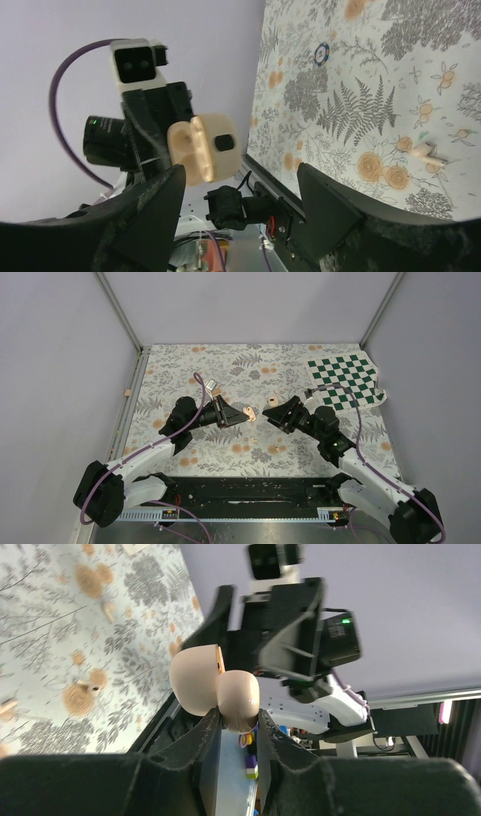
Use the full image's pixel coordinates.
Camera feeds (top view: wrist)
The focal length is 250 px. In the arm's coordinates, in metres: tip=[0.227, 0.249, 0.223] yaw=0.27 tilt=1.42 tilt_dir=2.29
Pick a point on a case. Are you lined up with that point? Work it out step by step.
Case: pixel (205, 146)
Going straight down, the gripper lands at: (469, 176)
Error right in the image ≈ -0.033 m
Error up in the image ≈ 0.019 m
Image right, in the arm's axes = (cos(yaw), sin(yaw)) = (cos(0.27), sin(0.27)) = (0.964, 0.267)
Image up, in the arm's axes = (-sin(yaw), cos(yaw)) = (-0.267, 0.964)
Move = error right * image right + error up * image up = -0.033 * (0.964, 0.267) + 0.019 * (-0.267, 0.964) = (-0.037, 0.010) m
Goal = tip + move = (0.227, 0.249) + (-0.037, 0.010) = (0.190, 0.259) m
Distance to move = sqrt((-0.037)^2 + 0.010^2) = 0.038 m
Lined up (within 0.02 m)? 0.038 >= 0.02, so no
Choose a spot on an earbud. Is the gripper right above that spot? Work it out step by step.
Earbud: pixel (423, 151)
Going straight down, the gripper lands at: (469, 176)
Error right in the image ≈ -0.030 m
Error up in the image ≈ 0.028 m
Image right, in the arm's axes = (cos(yaw), sin(yaw)) = (cos(0.27), sin(0.27)) = (0.964, 0.267)
Image up, in the arm's axes = (-sin(yaw), cos(yaw)) = (-0.267, 0.964)
Move = error right * image right + error up * image up = -0.030 * (0.964, 0.267) + 0.028 * (-0.267, 0.964) = (-0.036, 0.019) m
Goal = tip + move = (0.227, 0.249) + (-0.036, 0.019) = (0.191, 0.268) m
Distance to move = sqrt((-0.036)^2 + 0.019^2) = 0.041 m
Lined up (within 0.02 m)? 0.041 >= 0.02, so no
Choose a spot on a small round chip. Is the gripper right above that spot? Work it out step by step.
Small round chip: pixel (322, 54)
Going straight down, the gripper lands at: (469, 176)
Error right in the image ≈ -0.175 m
Error up in the image ≈ 0.225 m
Image right, in the arm's axes = (cos(yaw), sin(yaw)) = (cos(0.27), sin(0.27)) = (0.964, 0.267)
Image up, in the arm's axes = (-sin(yaw), cos(yaw)) = (-0.267, 0.964)
Move = error right * image right + error up * image up = -0.175 * (0.964, 0.267) + 0.225 * (-0.267, 0.964) = (-0.229, 0.170) m
Goal = tip + move = (0.227, 0.249) + (-0.229, 0.170) = (-0.002, 0.419) m
Distance to move = sqrt((-0.229)^2 + 0.170^2) = 0.285 m
Lined up (within 0.02 m)? 0.285 >= 0.02, so no
